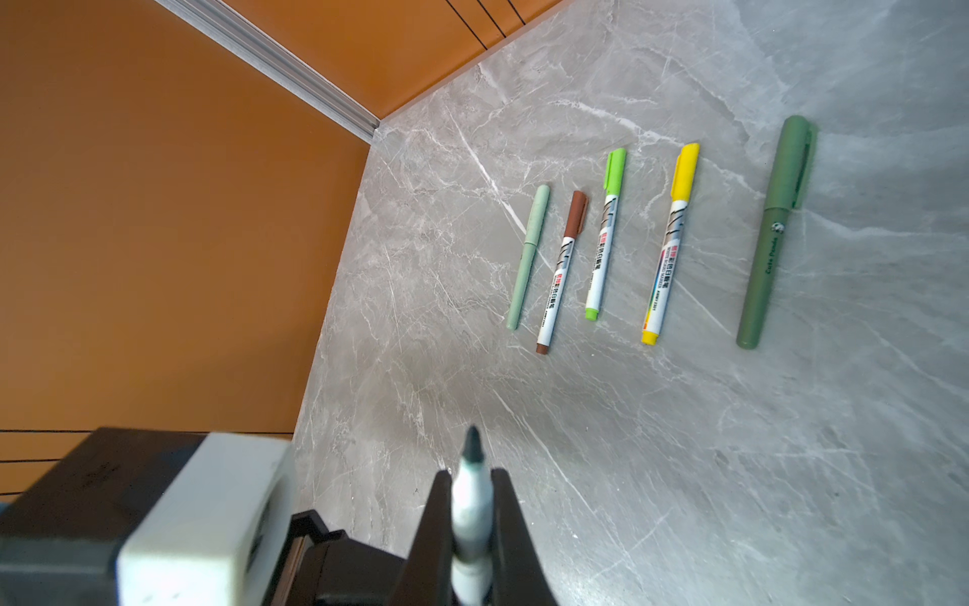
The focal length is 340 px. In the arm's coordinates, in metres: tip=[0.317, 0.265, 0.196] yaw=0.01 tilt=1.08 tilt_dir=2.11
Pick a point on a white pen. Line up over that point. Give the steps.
White pen: pixel (470, 506)
Going straight down, the gripper lands at: (669, 469)
Error right in the image ~ 0.012 m (as if seen from straight overhead; perspective puts the point's pixel left of the landing spot)
Error up in the image ~ -0.001 m
Image right, in the arm's axes = (cos(yaw), sin(yaw)) = (cos(0.01), sin(0.01)) = (1.000, 0.010)
Image up, in the arm's axes = (-sin(yaw), cos(yaw)) = (-0.010, 1.000)
Move = error right * image right + error up * image up = 0.012 * (1.000, 0.010) + (-0.001) * (-0.010, 1.000) = (0.012, -0.001) m
Target = tip + move = (0.317, 0.265) + (0.012, -0.001) = (0.329, 0.264) m
Length of the move = sqrt(0.012**2 + (-0.001)**2) = 0.012 m
Lined up already (within 0.02 m)? 0.012 < 0.02, so yes
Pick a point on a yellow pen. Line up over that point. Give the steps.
Yellow pen: pixel (669, 246)
Going straight down, the gripper lands at: (669, 469)
Error right in the image ~ 0.030 m
Error up in the image ~ 0.137 m
Image right, in the arm's axes = (cos(yaw), sin(yaw)) = (cos(0.01), sin(0.01)) = (1.000, 0.010)
Image up, in the arm's axes = (-sin(yaw), cos(yaw)) = (-0.010, 1.000)
Move = error right * image right + error up * image up = 0.030 * (1.000, 0.010) + 0.137 * (-0.010, 1.000) = (0.029, 0.137) m
Target = tip + move = (0.317, 0.265) + (0.029, 0.137) = (0.346, 0.402) m
Length of the move = sqrt(0.029**2 + 0.137**2) = 0.140 m
Lined up already (within 0.02 m)? 0.140 >= 0.02, so no
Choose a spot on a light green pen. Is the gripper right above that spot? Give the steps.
Light green pen: pixel (604, 236)
Going straight down, the gripper lands at: (669, 469)
Error right in the image ~ -0.013 m
Error up in the image ~ 0.163 m
Image right, in the arm's axes = (cos(yaw), sin(yaw)) = (cos(0.01), sin(0.01)) = (1.000, 0.010)
Image up, in the arm's axes = (-sin(yaw), cos(yaw)) = (-0.010, 1.000)
Move = error right * image right + error up * image up = -0.013 * (1.000, 0.010) + 0.163 * (-0.010, 1.000) = (-0.015, 0.163) m
Target = tip + move = (0.317, 0.265) + (-0.015, 0.163) = (0.302, 0.428) m
Length of the move = sqrt((-0.015)**2 + 0.163**2) = 0.164 m
Lined up (within 0.02 m)? 0.164 >= 0.02, so no
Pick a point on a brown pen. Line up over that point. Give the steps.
Brown pen: pixel (561, 273)
Going straight down, the gripper lands at: (669, 469)
Error right in the image ~ -0.057 m
Error up in the image ~ 0.146 m
Image right, in the arm's axes = (cos(yaw), sin(yaw)) = (cos(0.01), sin(0.01)) = (1.000, 0.010)
Image up, in the arm's axes = (-sin(yaw), cos(yaw)) = (-0.010, 1.000)
Move = error right * image right + error up * image up = -0.057 * (1.000, 0.010) + 0.146 * (-0.010, 1.000) = (-0.058, 0.145) m
Target = tip + move = (0.317, 0.265) + (-0.058, 0.145) = (0.259, 0.410) m
Length of the move = sqrt((-0.058)**2 + 0.145**2) = 0.156 m
Lined up already (within 0.02 m)? 0.156 >= 0.02, so no
